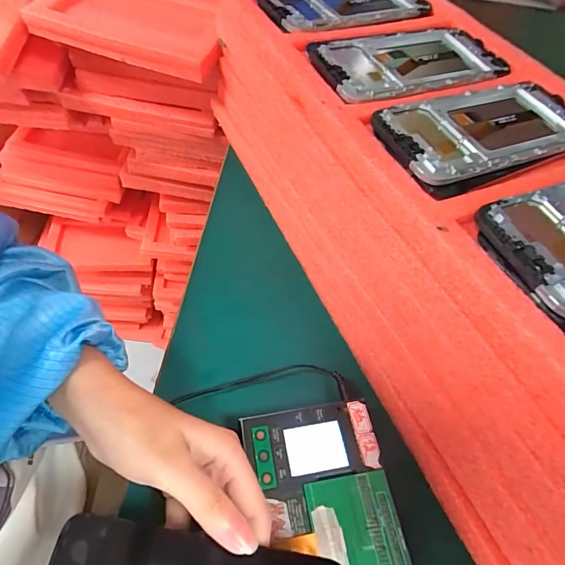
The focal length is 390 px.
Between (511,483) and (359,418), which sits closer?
(511,483)

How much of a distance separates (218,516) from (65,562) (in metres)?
0.091

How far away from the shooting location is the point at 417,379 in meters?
0.277

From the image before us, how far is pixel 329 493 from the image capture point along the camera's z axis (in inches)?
10.18

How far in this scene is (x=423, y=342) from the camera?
9.95 inches

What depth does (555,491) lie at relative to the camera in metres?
0.187

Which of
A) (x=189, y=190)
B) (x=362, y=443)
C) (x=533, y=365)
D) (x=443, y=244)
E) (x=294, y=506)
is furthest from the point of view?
(x=189, y=190)

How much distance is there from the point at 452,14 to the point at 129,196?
0.722 metres

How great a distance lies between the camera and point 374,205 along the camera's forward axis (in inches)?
9.64

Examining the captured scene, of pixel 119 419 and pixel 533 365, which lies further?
pixel 119 419

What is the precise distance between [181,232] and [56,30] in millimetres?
346

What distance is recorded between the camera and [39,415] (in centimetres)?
25.6

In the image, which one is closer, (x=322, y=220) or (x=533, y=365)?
(x=533, y=365)

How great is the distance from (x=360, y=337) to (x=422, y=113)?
17.9 cm

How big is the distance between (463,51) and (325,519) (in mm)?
373

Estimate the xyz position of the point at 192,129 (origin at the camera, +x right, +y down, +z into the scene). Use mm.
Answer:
(-122, -208, 520)

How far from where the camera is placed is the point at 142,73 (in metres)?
0.486

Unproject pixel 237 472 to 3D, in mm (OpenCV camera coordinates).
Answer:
(-25, 107, 219)

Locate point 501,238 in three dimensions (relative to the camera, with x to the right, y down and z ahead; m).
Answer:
(0.116, -0.023, 0.205)

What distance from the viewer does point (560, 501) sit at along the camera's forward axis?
0.186m

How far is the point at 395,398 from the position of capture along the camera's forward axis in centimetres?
30.9

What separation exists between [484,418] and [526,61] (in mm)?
294

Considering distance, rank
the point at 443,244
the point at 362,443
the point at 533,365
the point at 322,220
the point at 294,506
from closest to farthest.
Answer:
1. the point at 533,365
2. the point at 443,244
3. the point at 294,506
4. the point at 362,443
5. the point at 322,220
